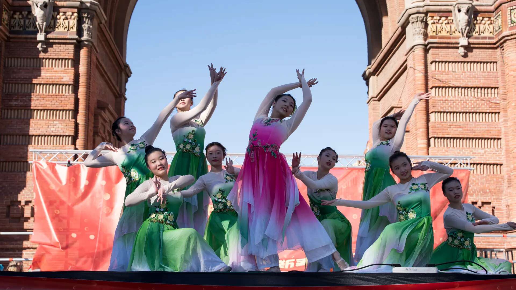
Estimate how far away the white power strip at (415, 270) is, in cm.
476.6
